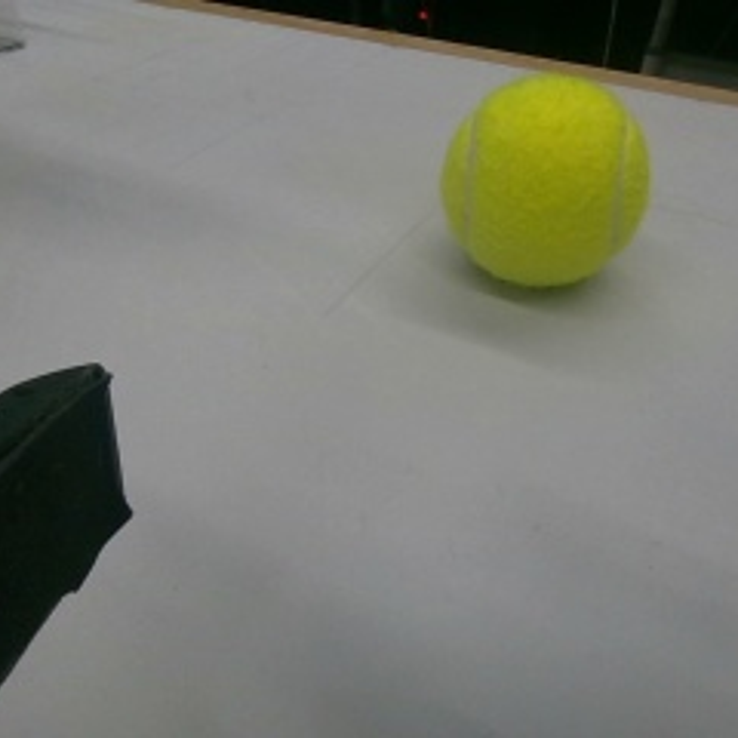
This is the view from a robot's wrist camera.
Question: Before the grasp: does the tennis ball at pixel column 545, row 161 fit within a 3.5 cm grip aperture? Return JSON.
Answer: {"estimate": false}

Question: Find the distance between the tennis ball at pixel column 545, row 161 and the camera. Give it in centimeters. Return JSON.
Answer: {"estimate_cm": 19}

